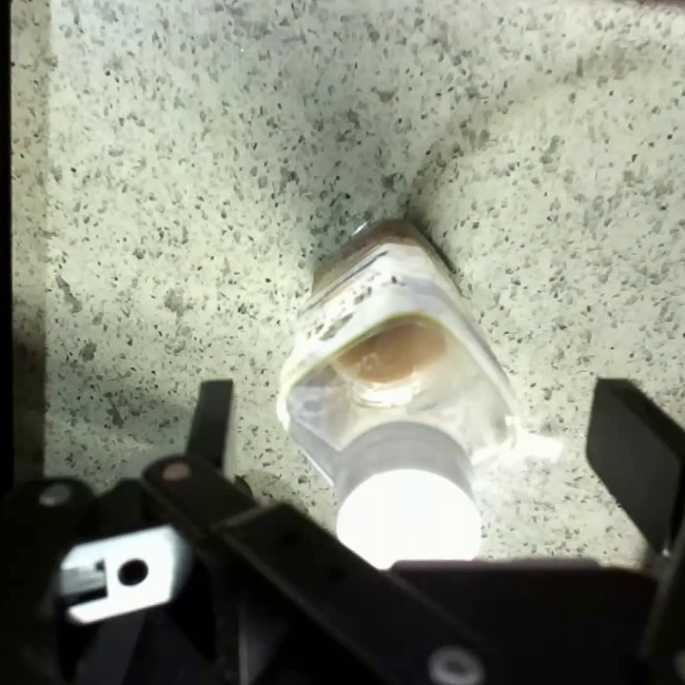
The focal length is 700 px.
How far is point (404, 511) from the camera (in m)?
0.145
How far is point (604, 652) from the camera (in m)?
0.082
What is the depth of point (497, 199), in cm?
33.0
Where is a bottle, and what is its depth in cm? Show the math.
Position in the image: (395, 410)
Edges: (302, 449), (492, 354)
Span in the image = sqrt((492 - 302)^2 + (449 - 354)^2) = 212 px
True span ≈ 5.8 cm
Depth = focal length * true span / span in the image = 700 * 5.8 / 212 = 19.2 cm
